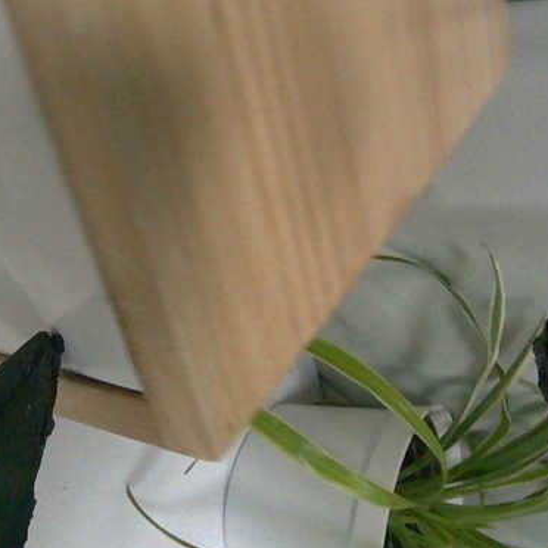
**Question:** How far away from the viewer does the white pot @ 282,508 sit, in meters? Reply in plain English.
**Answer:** The white pot @ 282,508 appears at a camera distance of 0.392 meters.

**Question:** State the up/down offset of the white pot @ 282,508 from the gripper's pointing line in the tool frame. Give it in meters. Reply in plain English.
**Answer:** According to the wrist camera, the white pot @ 282,508 sits relative to the claw's center line at 0.303 meters down.

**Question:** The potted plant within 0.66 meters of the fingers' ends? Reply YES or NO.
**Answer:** YES.

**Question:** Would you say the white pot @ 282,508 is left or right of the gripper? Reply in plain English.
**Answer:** To bring the tool in line with the white pot @ 282,508, nudge it right.

